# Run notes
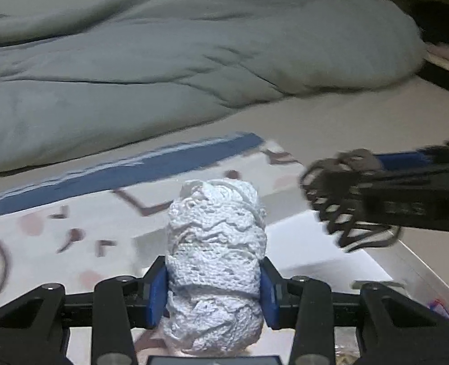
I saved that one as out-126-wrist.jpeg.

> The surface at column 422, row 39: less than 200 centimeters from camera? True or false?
True
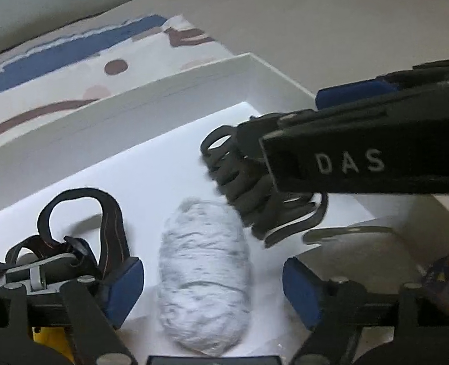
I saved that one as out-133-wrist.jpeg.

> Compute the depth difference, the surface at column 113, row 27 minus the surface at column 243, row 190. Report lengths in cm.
~18.9 centimeters
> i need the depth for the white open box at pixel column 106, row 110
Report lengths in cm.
~22.7 centimeters
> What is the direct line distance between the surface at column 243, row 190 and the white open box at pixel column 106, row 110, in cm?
~11.3 centimeters
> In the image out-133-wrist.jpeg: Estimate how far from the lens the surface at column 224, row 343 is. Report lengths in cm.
~14.9 centimeters
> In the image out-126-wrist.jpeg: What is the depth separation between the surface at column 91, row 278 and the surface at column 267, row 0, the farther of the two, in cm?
~60.4 centimeters
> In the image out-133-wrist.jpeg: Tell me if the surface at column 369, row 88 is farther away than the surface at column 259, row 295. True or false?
False
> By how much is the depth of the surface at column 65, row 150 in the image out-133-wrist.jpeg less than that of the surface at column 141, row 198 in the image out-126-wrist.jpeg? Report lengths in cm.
23.1 centimeters
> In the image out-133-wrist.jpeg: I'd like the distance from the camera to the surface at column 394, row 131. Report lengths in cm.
~7.7 centimeters
